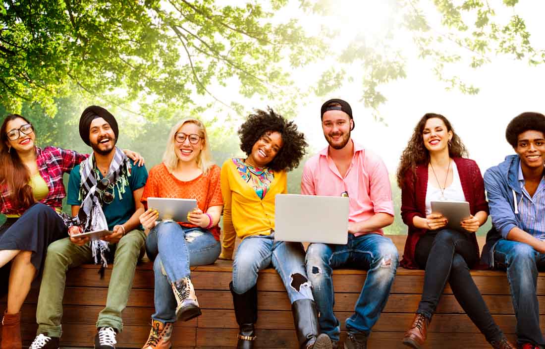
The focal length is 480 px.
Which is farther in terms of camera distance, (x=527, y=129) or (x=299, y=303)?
(x=527, y=129)

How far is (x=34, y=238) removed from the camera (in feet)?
8.11

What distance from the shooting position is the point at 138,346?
2.69 metres

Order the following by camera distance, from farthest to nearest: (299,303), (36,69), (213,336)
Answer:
(36,69) → (213,336) → (299,303)

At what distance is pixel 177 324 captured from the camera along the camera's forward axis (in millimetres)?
2670

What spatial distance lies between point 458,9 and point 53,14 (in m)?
4.97

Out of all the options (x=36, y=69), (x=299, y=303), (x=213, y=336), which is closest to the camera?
(x=299, y=303)

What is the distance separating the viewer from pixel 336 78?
6.12m

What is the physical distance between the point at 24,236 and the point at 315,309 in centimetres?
152

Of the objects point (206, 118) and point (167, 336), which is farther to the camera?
point (206, 118)

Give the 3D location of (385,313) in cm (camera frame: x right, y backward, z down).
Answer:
(62, -265, 77)

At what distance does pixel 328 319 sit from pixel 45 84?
5154 millimetres

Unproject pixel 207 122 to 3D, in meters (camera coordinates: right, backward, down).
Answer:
(-0.84, -6.25, -0.67)

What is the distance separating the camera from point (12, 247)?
7.93 ft

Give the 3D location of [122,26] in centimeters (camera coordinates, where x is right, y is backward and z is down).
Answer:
(-190, -607, -188)

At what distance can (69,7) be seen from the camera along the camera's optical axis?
5.90 metres

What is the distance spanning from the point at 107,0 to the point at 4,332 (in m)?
4.69

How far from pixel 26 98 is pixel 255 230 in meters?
4.64

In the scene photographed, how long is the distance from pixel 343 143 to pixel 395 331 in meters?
1.09

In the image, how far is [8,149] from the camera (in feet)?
9.43

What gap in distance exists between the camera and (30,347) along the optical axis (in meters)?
2.35

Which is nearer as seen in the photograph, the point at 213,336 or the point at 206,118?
the point at 213,336

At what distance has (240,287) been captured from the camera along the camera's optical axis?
2.40m
